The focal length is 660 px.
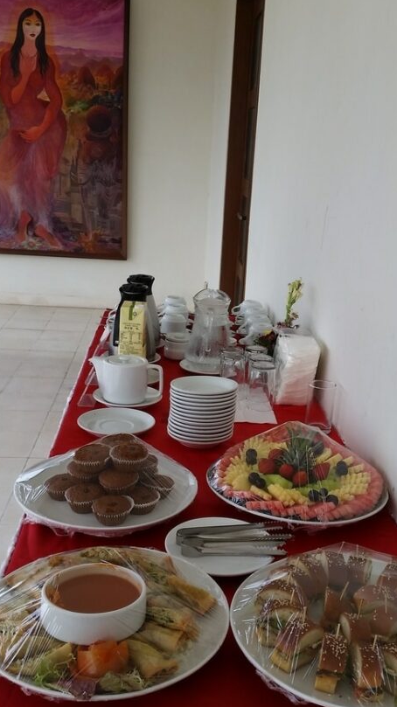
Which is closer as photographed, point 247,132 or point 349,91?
point 349,91

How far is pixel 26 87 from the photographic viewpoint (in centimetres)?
515

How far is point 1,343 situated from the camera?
446cm

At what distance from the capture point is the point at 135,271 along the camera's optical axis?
18.5 feet

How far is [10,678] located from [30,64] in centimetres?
520

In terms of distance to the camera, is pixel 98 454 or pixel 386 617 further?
pixel 98 454

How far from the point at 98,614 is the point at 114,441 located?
451 mm

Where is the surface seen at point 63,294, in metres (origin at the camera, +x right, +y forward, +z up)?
(-1.13, 5.63, 0.49)

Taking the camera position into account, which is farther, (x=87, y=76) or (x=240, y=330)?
(x=87, y=76)

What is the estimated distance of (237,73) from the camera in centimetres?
405

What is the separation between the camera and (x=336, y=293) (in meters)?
1.68

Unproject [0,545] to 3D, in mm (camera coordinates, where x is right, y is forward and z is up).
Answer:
(-642, 2156, -625)

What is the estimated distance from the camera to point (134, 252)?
555cm

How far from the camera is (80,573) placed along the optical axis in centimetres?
80

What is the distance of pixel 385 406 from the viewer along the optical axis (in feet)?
4.13

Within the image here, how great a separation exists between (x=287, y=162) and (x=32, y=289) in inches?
143

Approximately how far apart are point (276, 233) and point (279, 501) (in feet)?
5.54

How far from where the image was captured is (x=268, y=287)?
2.75 meters

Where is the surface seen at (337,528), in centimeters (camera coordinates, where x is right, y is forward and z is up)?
(23, 109, -29)

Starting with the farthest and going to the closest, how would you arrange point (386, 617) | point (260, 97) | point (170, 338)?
point (260, 97)
point (170, 338)
point (386, 617)

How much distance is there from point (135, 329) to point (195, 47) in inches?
159

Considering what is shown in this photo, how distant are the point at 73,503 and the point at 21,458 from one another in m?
1.85

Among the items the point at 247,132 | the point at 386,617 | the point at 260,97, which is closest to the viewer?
the point at 386,617
